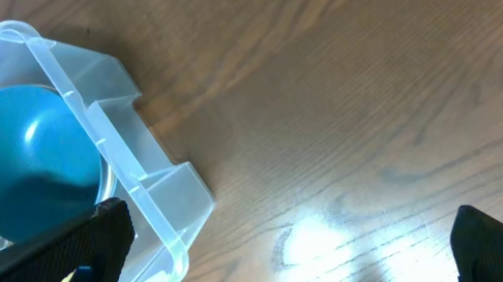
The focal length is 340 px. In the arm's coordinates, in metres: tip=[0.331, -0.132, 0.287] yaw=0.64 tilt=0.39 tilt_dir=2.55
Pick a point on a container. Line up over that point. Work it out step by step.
Container: at (12, 58)
Going straight down, the gripper lands at: (323, 122)
Error right in the image ≈ -0.295 m
Error up in the image ≈ 0.068 m
Image right, in the arm's axes = (cos(yaw), sin(yaw)) = (cos(0.64), sin(0.64)) = (0.802, 0.597)
Image up, in the arm's axes = (-sin(yaw), cos(yaw)) = (-0.597, 0.802)
Move = error right × image right + error up × image up = -0.295 × (0.802, 0.597) + 0.068 × (-0.597, 0.802) = (-0.277, -0.122) m
New position = tip + move = (0.331, -0.132) + (-0.277, -0.122) = (0.054, -0.254) m
Distance to move = √((-0.277)² + (-0.122)²) = 0.303 m
Already lined up (within 0.02 m)? 0.303 ≥ 0.02, so no
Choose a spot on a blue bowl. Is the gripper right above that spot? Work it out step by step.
Blue bowl: at (28, 153)
Going straight down, the gripper lands at: (323, 122)
Error right in the image ≈ -0.354 m
Error up in the image ≈ -0.040 m
Image right, in the arm's axes = (cos(yaw), sin(yaw)) = (cos(0.64), sin(0.64)) = (0.802, 0.597)
Image up, in the arm's axes = (-sin(yaw), cos(yaw)) = (-0.597, 0.802)
Move = error right × image right + error up × image up = -0.354 × (0.802, 0.597) + (-0.040) × (-0.597, 0.802) = (-0.260, -0.243) m
New position = tip + move = (0.331, -0.132) + (-0.260, -0.243) = (0.071, -0.375) m
Distance to move = √((-0.260)² + (-0.243)²) = 0.356 m
Lined up (within 0.02 m)? 0.356 ≥ 0.02, so no
